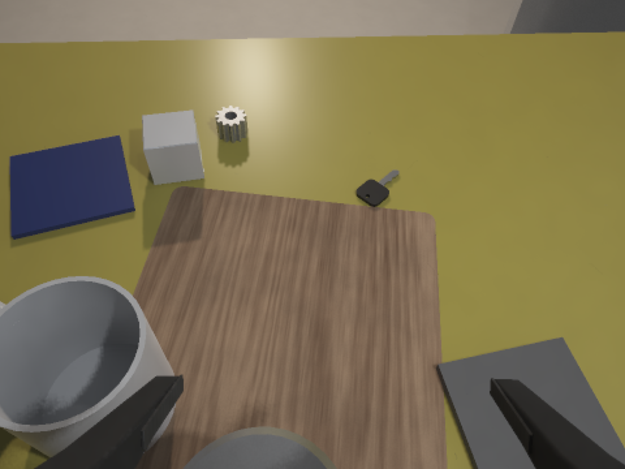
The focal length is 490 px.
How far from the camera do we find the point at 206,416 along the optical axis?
0.31m

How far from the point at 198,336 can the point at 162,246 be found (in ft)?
0.28

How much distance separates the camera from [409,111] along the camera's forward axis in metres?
0.50

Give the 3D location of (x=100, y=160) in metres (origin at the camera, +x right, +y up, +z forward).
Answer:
(-0.184, 0.064, 0.437)

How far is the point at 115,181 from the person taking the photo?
1.387 ft

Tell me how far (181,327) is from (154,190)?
13.4cm

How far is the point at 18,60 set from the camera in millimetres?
527

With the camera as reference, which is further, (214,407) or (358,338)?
(358,338)

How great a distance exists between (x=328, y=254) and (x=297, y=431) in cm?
13.7

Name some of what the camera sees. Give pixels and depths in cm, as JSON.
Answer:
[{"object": "mug", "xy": [61, 360], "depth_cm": 31.8}, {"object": "tile", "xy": [541, 374], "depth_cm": 32.7}, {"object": "cube", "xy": [172, 146], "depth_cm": 39.9}, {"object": "gear", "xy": [232, 124], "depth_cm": 44.7}, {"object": "key", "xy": [375, 189], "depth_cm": 42.9}]

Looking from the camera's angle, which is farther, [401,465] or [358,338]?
[358,338]

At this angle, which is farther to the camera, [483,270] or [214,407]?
[483,270]

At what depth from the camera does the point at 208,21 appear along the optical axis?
1.84 meters

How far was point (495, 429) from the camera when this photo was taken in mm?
305

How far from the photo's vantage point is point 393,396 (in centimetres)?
32.3

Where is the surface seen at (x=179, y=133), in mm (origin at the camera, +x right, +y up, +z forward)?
(-109, 82, 407)

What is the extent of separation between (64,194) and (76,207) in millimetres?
19

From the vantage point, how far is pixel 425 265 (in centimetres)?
38.7
